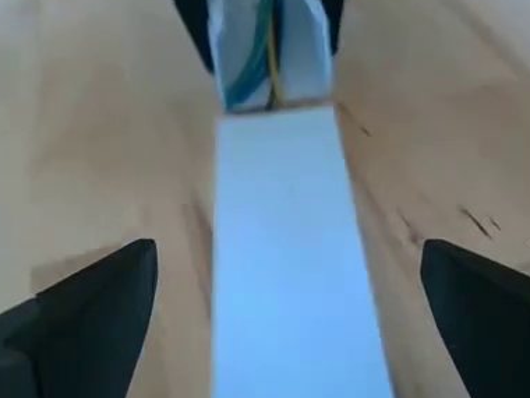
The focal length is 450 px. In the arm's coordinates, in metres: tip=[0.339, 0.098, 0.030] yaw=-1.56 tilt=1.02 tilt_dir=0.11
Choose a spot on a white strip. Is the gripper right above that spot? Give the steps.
White strip: pixel (300, 373)
Where the gripper would land: (305, 322)
Offset right in the image ~ -0.003 m
Offset up in the image ~ -0.015 m
Image right, in the arm's axes = (cos(yaw), sin(yaw)) = (cos(-1.56), sin(-1.56)) = (0.011, -1.000)
Image up, in the arm's axes = (-sin(yaw), cos(yaw)) = (1.000, 0.011)
Move = offset right * image right + offset up * image up = -0.003 * (0.011, -1.000) + (-0.015) * (1.000, 0.011) = (-0.015, 0.003) m
Target = tip + move = (0.339, 0.098) + (-0.015, 0.003) = (0.324, 0.101) m
Distance to move = sqrt((-0.015)**2 + 0.003**2) = 0.015 m
Lined up (within 0.02 m)? 0.015 < 0.02, so yes
